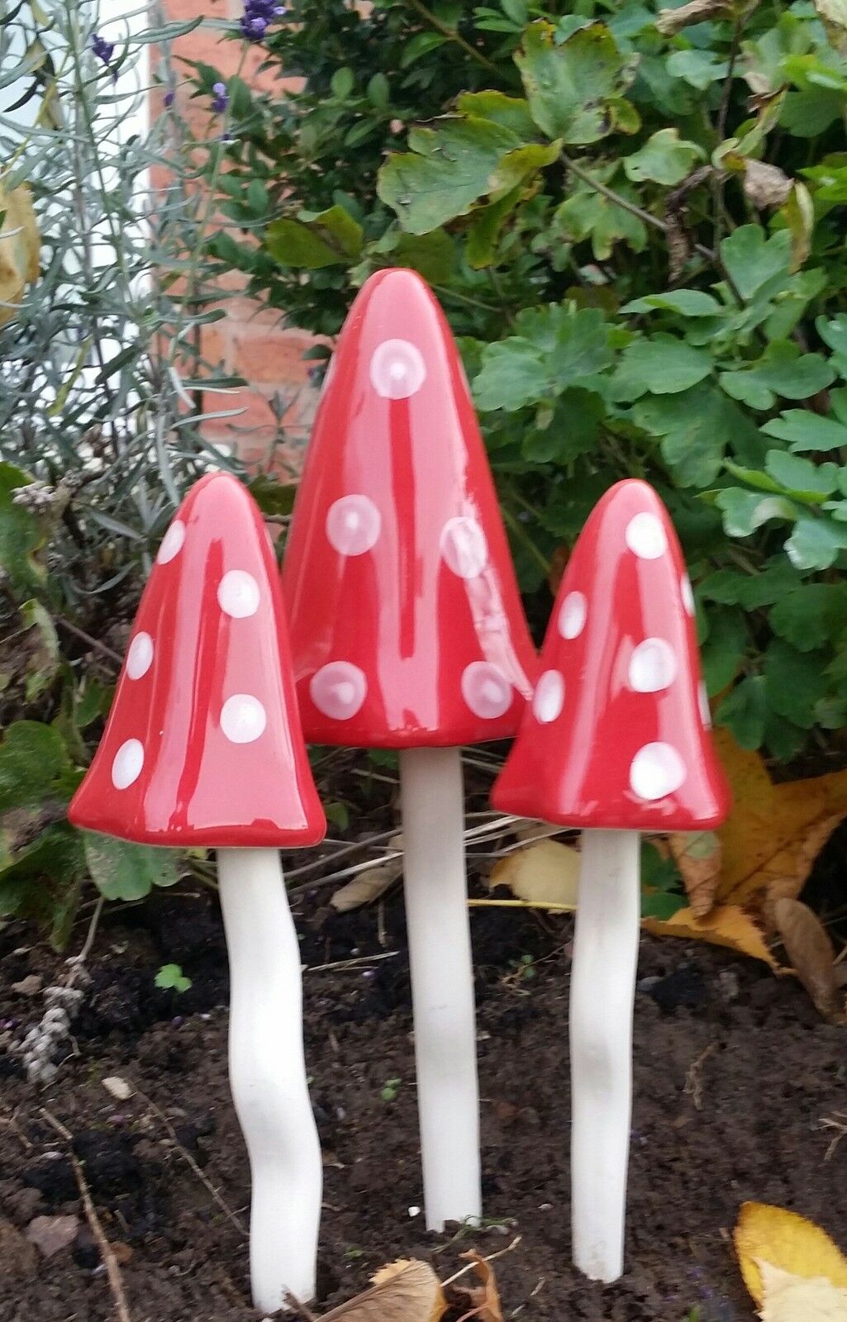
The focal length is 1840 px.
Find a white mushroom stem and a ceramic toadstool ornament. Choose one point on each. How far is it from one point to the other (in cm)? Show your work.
White mushroom stem: at (440, 982), depth ≈ 57.9 cm
Ceramic toadstool ornament: at (408, 653), depth ≈ 53.7 cm
Difference across the image ≈ 10.4 cm
Depth difference = 57.9 - 53.7 = 4.2 cm
Distance = √(difference across the image² + depth difference²) = √(10.4² + 4.2²) = 11.2 cm
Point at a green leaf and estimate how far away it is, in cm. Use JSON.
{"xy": [443, 171], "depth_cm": 61.5}
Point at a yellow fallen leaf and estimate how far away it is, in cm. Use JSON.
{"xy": [716, 929], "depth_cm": 73.8}
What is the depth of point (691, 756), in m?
0.52
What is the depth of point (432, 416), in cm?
54.7
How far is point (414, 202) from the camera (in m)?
0.61
